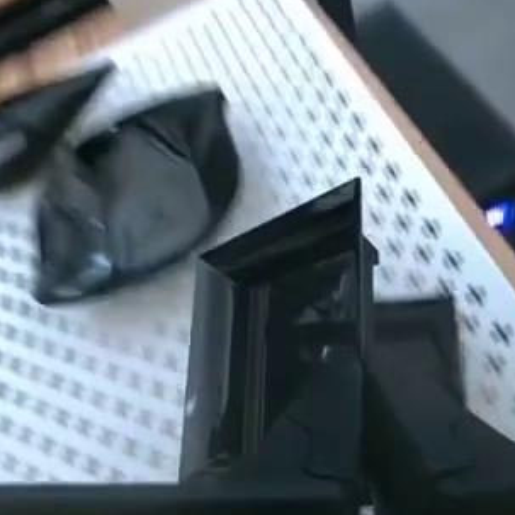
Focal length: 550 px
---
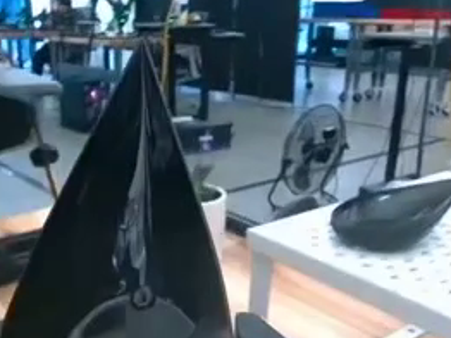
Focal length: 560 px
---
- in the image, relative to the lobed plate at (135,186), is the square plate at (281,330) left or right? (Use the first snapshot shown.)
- Right.
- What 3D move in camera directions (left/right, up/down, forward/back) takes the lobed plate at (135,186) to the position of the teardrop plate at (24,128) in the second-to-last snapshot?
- 2.6 inches to the left, 1.4 inches up and 1.6 inches forward.
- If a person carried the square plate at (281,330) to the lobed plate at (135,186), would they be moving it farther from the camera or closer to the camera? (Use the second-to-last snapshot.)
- Farther.
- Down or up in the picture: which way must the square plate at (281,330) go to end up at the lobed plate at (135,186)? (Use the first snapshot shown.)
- Up.
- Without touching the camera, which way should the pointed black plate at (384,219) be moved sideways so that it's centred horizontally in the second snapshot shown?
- Left.
